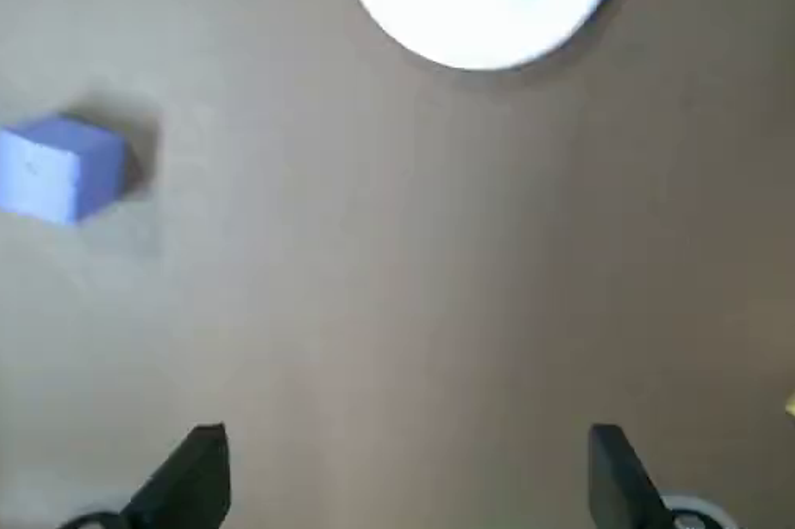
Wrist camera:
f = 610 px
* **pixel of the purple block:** (57, 170)
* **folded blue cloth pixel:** no folded blue cloth in this image
